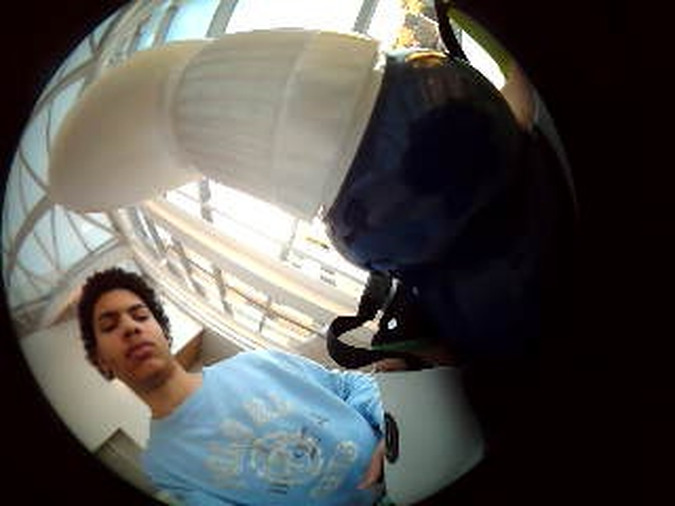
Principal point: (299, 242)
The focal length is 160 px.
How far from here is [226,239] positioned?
1.490 metres

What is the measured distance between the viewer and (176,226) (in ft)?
4.470

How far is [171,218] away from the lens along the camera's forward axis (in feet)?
4.617

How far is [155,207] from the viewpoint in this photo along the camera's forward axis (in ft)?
4.594

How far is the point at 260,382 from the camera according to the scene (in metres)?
0.243

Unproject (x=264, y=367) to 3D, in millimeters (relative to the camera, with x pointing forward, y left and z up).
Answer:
(285, 73, -267)

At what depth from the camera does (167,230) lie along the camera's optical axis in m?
1.432

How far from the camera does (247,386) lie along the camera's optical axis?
231mm

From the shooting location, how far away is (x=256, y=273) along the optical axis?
1.333 meters

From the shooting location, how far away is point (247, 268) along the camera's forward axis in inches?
52.59
